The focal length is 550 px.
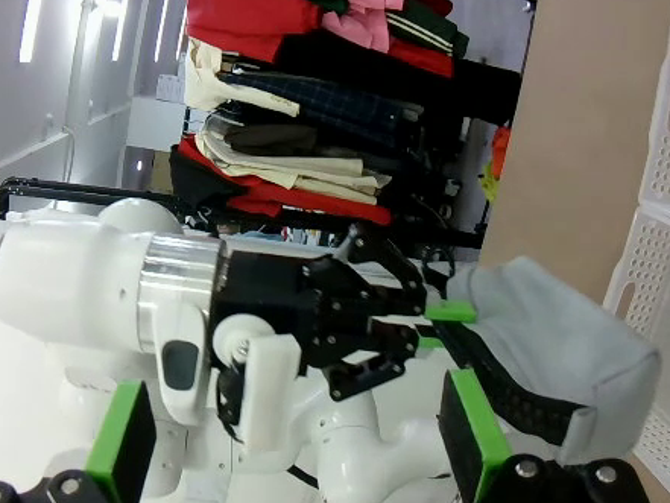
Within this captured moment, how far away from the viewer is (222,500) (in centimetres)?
202.0

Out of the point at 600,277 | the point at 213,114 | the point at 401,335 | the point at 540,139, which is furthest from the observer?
the point at 213,114

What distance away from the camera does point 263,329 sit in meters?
0.33

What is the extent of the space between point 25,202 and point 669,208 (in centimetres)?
223.6

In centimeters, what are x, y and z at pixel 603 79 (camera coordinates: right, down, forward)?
(36.7, -22.7, 66.1)

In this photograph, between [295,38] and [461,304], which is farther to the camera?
[295,38]

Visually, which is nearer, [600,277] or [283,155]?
[600,277]

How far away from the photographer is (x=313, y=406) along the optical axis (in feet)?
2.94

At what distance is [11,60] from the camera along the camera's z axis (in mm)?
2440

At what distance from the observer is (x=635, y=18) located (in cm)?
59.1

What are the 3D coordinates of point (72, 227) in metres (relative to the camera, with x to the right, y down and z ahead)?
(-0.183, -0.016, 0.354)

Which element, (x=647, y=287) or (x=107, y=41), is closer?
(x=647, y=287)

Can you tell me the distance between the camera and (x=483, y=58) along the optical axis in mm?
2649

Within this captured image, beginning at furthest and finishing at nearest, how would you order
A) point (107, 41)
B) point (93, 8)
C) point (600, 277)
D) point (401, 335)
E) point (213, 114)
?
point (107, 41)
point (93, 8)
point (213, 114)
point (600, 277)
point (401, 335)

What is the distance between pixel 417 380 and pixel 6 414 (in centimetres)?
162.1

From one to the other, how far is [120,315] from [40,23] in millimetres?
3144

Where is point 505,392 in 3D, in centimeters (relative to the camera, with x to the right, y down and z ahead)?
(9.7, 8.0, 29.5)

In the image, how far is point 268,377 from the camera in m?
0.28

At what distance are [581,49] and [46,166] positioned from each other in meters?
3.48

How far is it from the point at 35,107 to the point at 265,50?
2.07 metres

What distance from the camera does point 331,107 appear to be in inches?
69.40

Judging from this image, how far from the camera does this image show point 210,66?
174.9 cm

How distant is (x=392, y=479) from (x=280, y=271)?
1.896 ft
